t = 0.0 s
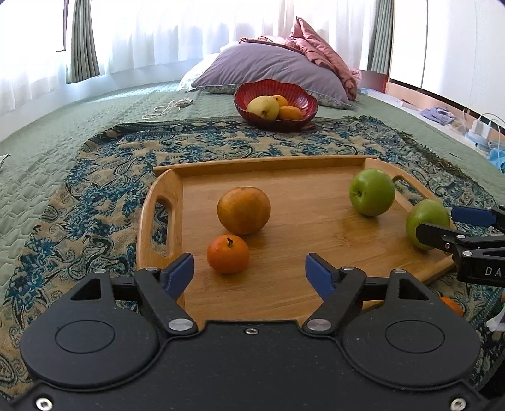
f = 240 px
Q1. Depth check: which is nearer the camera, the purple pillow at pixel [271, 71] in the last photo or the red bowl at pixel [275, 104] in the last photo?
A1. The red bowl

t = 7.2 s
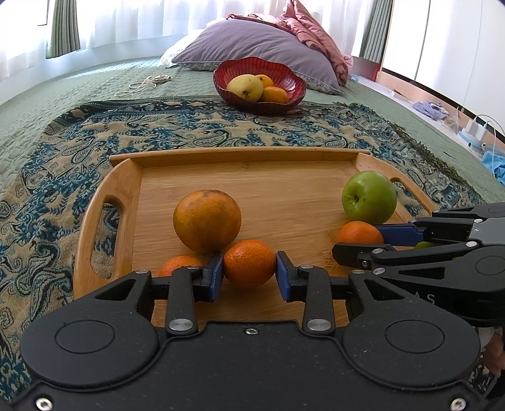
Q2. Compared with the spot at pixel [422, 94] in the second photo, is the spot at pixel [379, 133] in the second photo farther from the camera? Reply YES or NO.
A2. NO

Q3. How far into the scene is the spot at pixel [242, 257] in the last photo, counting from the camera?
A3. Around 0.130 m

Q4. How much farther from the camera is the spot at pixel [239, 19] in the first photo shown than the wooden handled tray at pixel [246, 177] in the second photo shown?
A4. 0.968 m

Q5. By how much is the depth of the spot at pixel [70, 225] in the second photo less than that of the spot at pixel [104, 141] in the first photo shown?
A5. 0.277 m

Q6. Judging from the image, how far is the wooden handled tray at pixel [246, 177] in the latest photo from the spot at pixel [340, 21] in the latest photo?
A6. Around 1.714 m

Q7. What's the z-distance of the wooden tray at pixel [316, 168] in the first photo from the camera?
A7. Around 0.363 m

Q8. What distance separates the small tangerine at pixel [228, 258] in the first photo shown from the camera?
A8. Around 0.183 m

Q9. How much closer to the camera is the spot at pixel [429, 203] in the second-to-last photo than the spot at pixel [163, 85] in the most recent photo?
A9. 0.406 m

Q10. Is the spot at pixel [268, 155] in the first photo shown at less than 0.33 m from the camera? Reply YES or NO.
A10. NO

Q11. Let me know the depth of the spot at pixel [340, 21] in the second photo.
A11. Around 1.247 m

